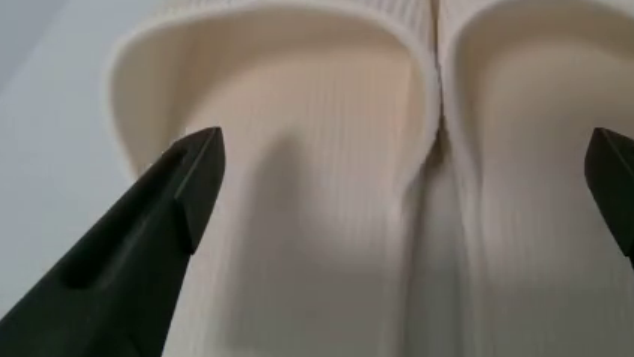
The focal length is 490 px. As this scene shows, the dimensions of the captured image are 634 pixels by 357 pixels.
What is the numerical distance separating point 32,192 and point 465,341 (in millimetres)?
152

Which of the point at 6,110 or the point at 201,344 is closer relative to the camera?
the point at 201,344

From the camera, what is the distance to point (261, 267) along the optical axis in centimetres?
15.1

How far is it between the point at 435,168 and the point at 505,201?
0.025 meters

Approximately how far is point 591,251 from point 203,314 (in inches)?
4.47

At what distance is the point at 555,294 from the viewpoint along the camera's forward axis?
13.1cm

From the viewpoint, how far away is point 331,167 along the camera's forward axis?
6.22 inches

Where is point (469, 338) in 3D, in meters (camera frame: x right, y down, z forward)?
(0.043, 0.045, 0.134)

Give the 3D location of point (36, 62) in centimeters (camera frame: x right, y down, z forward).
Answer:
(-11.5, -4.8, 21.7)

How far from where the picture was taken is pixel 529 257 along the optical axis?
0.448 ft

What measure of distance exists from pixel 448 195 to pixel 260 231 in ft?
0.196

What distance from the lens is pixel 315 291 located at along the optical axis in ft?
0.476

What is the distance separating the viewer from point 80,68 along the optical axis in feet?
0.688

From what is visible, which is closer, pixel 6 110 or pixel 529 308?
pixel 529 308

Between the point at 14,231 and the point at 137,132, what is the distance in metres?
0.055

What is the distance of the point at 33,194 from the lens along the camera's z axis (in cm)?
18.0

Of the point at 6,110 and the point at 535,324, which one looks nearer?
the point at 535,324

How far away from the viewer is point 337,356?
13.7cm

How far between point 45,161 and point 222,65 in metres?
0.074

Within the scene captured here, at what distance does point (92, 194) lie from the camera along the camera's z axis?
17.6 cm

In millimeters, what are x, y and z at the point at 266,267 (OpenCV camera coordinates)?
(-15, 27, 150)
